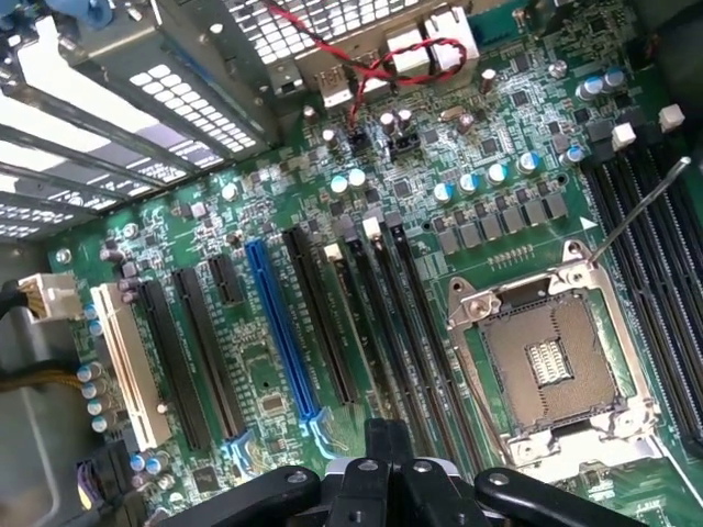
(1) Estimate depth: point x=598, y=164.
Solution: The depth is 187 mm.
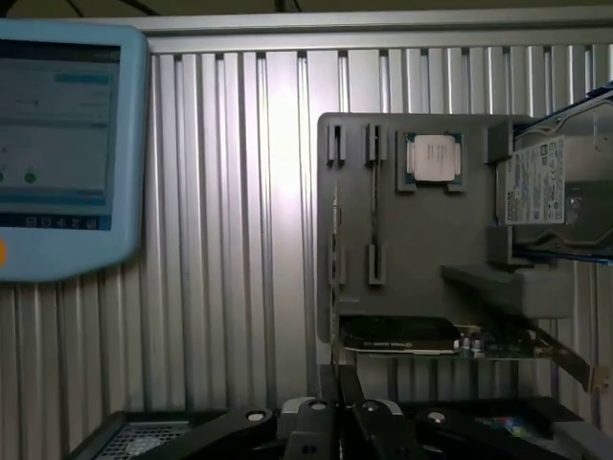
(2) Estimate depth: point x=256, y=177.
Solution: The depth is 364 mm.
